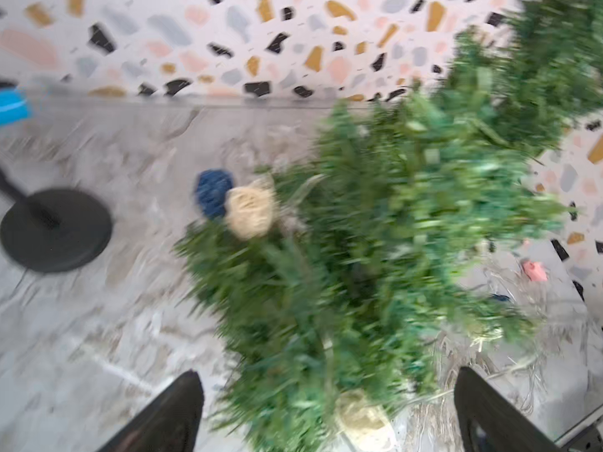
Question: In the photo, does the black disc appear to the left of the hand? Return JSON.
Answer: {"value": true}

Question: Along the tool's pointing axis, how far past the tip is the black disc in cm? Return JSON.
Answer: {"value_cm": 24.3}

Question: How far should the fingers shift up or down, in the wrist frame, to be in line with the blue ball at pixel 215,180 in cm? Return JSON. Use signs: + is down.
Answer: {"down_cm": -3.0}

